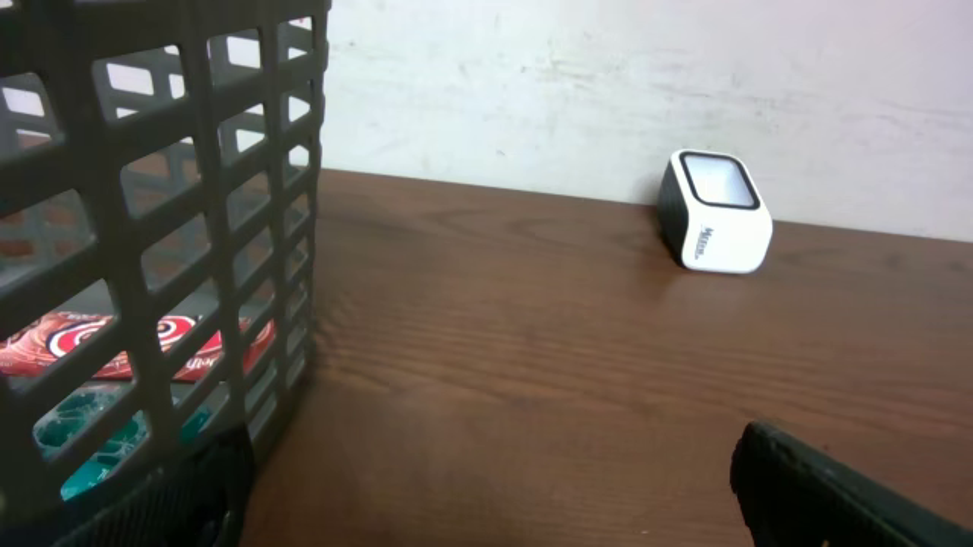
The real width of the small white barcode scanner at x=715, y=218 is roughly twelve centimetres.
Relative to the camera, the small white barcode scanner at x=715, y=218 sits at a depth of forty-seven centimetres.
